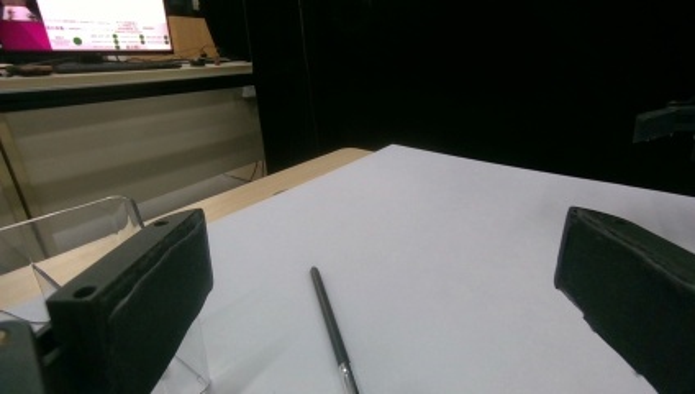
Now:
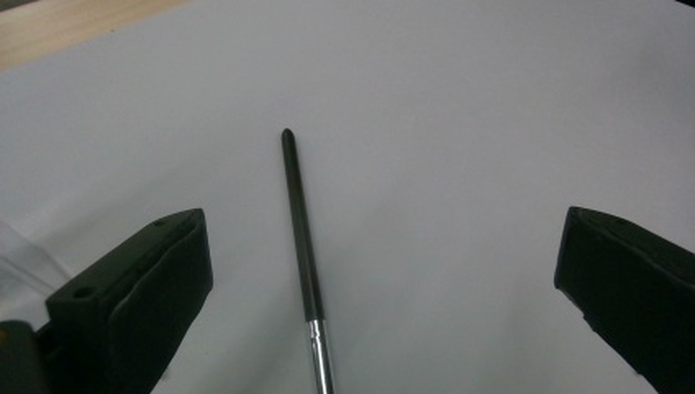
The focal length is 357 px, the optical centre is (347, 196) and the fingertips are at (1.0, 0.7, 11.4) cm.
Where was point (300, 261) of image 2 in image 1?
[330, 334]
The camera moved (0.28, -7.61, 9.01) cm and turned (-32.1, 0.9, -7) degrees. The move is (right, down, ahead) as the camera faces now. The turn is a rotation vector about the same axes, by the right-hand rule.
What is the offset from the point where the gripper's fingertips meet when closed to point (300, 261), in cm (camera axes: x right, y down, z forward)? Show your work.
Match in image 1: (330, 334)
Lens distortion: small
Without the rotation = (330, 334) rotated by (32.1, -0.9, 7) degrees = (321, 124)
Parallax in y = 124 - 261 = -137 px
Pixels from centre = 124 - 196 = -72 px
Depth = (focal length * move down - pixels from centre * move ahead) / parallax = (357 * (-7.61) - (-72) * 9.01) / (-137) = (-2716.77 - (-648.72)) / (-137) = -2068.05 / (-137) = 15.1 cm
Right of the camera = (x - centre x) * depth / focal length = (300 - 347) * 15.1 / 357 = -2.0 cm
Down from the camera = (y - centre y) * depth / focal length = (261 - 196) * 15.1 / 357 = 2.7 cm
From the fingertips = (right, down, depth) - fingertips = (-2.0, 2.7, 15.1) - (1.0, 0.7, 11.4) = (-3.0, 2.0, 3.7) cm
Is that point where the fingertips would close? no
